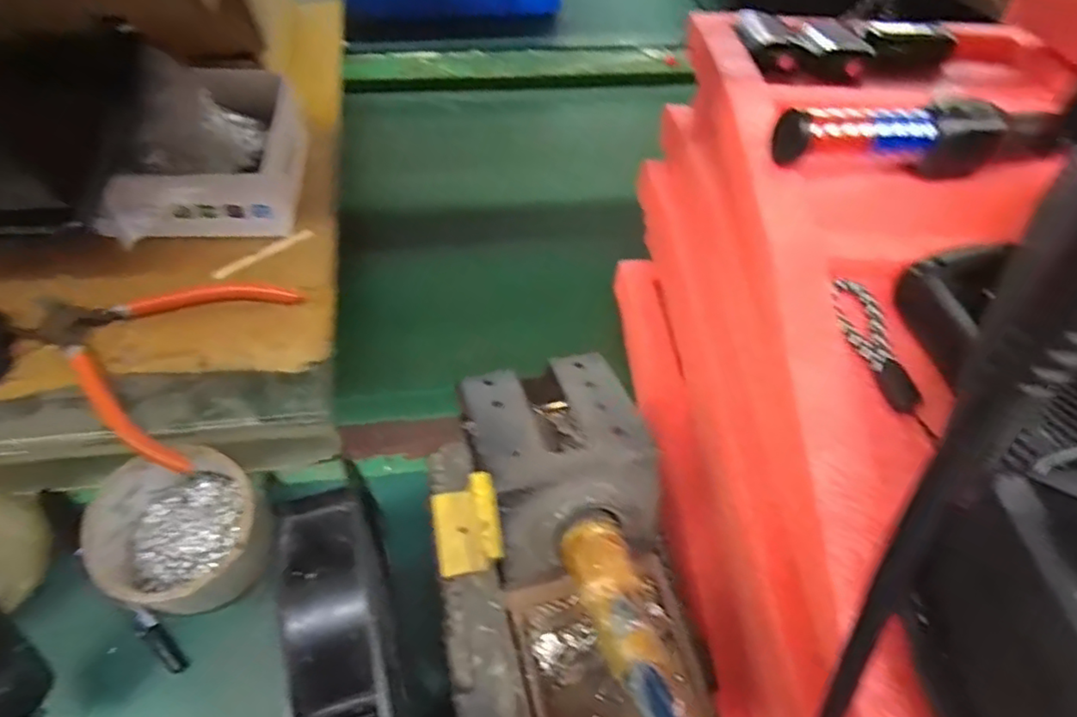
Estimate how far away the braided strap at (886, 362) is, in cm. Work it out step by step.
Edge pixels: (857, 281), (932, 443)
Real size across the line of sight ≈ 6.4 cm
Apparent size = √((932 − 857)² + (443 − 281)²) = 179 px
Focal length ≈ 610 px
Distance from the camera = focal length × real size / apparent size = 610 × 6.4 / 179 = 21.8 cm
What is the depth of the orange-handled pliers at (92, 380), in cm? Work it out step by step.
Edge pixels: (40, 300), (304, 300)
Real size across the line of sight ≈ 15.5 cm
Apparent size = 304 − 40 = 264 px
Distance from the camera = focal length × real size / apparent size = 610 × 15.5 / 264 = 35.8 cm
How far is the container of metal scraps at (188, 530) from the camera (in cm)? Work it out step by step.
Edge pixels: (80, 528), (273, 528)
Real size across the line of sight ≈ 10.7 cm
Apparent size = 273 − 80 = 193 px
Distance from the camera = focal length × real size / apparent size = 610 × 10.7 / 193 = 33.8 cm
